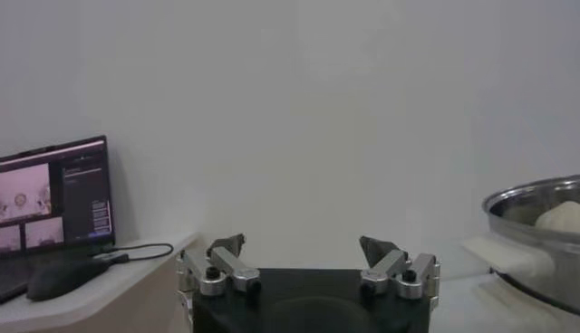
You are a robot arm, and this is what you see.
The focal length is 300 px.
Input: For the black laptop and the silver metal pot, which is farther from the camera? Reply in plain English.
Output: Comparing the black laptop with the silver metal pot, the object at greater depth is the black laptop.
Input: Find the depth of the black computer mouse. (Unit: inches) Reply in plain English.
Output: Along the camera's viewing axis, the black computer mouse is 16 inches out.
